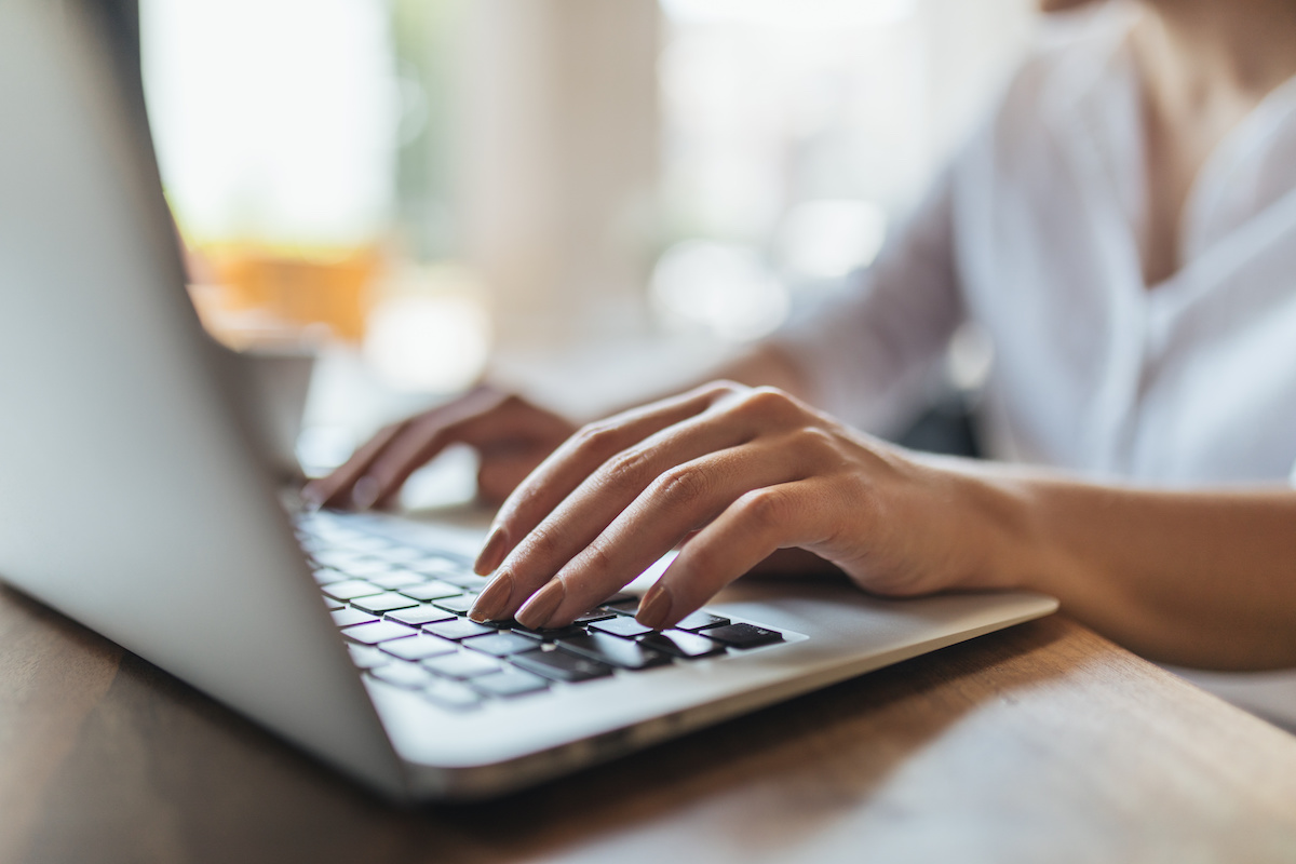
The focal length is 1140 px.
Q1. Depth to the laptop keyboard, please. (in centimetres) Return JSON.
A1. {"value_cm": 30.3}

